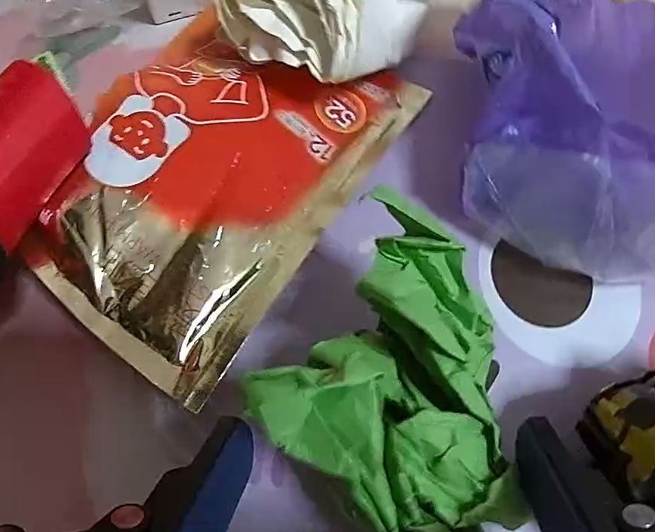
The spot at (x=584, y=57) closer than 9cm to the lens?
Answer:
no
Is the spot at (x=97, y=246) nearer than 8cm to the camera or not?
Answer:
no
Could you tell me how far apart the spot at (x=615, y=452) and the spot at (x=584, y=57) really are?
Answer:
11.9cm
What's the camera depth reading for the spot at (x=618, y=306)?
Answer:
14.9cm
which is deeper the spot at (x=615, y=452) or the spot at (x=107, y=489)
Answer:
the spot at (x=107, y=489)
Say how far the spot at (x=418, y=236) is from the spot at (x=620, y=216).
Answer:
6.7cm
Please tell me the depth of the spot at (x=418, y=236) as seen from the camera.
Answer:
12.4cm
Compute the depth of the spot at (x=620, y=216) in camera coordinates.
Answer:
12.5cm
